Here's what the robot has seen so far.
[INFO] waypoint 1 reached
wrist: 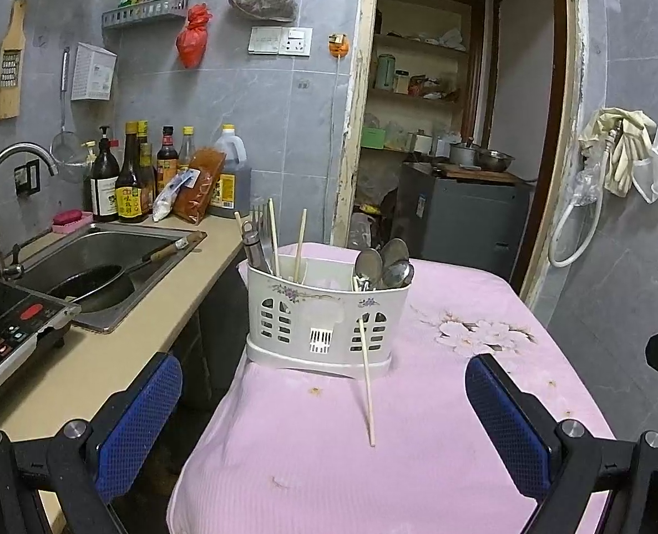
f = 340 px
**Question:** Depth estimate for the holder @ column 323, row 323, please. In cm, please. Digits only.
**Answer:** 37.3

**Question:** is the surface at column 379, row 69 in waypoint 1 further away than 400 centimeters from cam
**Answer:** no

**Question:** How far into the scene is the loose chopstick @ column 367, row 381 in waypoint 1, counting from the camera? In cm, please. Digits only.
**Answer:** 38.7

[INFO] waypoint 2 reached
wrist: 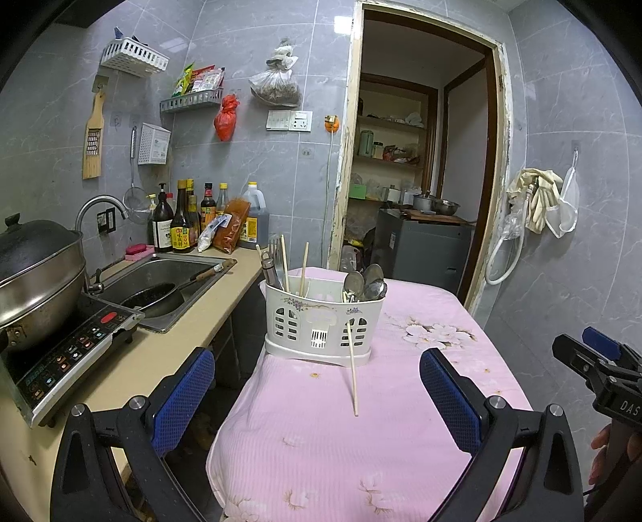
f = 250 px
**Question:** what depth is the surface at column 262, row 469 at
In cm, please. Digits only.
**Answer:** 20.9

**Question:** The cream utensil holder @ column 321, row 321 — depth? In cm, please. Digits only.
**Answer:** 36.5

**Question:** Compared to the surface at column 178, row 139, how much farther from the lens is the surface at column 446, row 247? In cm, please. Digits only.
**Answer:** 49.2

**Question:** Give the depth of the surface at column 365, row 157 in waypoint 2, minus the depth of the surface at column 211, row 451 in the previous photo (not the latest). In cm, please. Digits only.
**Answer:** 169.6

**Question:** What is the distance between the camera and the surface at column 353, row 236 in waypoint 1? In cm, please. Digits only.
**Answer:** 190.1

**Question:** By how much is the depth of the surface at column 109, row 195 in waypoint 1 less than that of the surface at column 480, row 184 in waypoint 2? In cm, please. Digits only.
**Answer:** 43.6

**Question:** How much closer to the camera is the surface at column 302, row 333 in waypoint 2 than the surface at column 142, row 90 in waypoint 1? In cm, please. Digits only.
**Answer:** 45.8

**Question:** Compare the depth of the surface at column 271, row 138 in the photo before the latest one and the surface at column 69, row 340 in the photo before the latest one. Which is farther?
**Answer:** surface at column 271, row 138 in the photo before the latest one

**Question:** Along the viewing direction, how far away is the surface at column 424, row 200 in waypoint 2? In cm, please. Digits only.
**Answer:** 149.0

